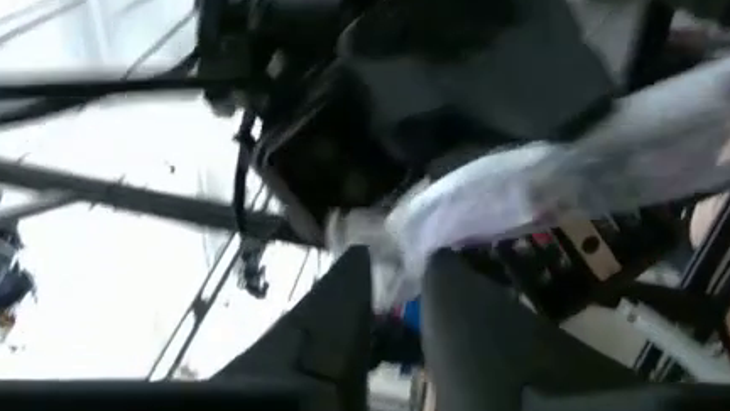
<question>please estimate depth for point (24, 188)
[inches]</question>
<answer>29.9 in</answer>
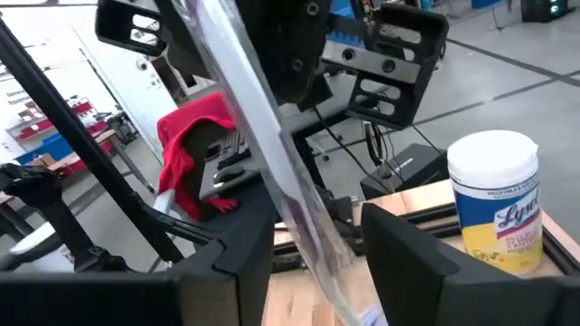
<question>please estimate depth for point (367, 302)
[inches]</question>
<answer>20.6 in</answer>
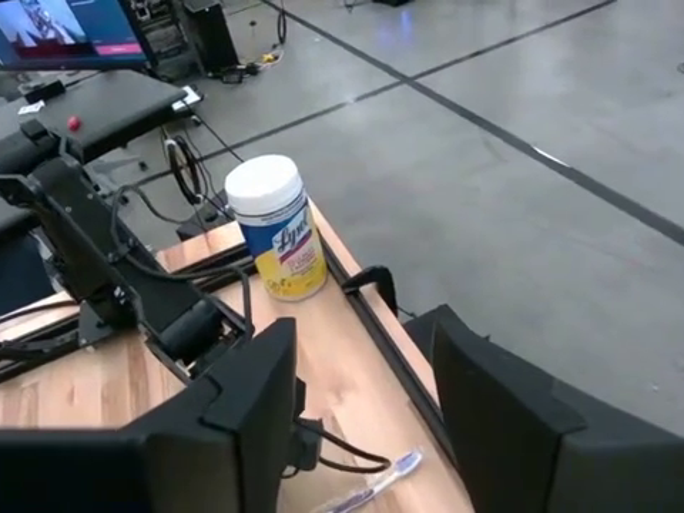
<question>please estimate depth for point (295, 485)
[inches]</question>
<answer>21.0 in</answer>
